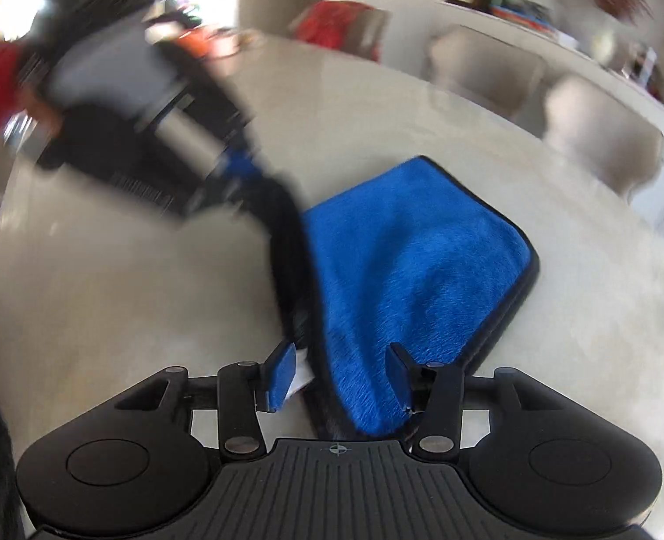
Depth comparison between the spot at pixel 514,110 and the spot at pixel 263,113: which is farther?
spot at pixel 514,110

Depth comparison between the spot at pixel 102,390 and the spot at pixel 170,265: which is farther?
spot at pixel 170,265

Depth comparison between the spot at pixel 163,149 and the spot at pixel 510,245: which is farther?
spot at pixel 510,245

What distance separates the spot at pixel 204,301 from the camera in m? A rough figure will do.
0.24

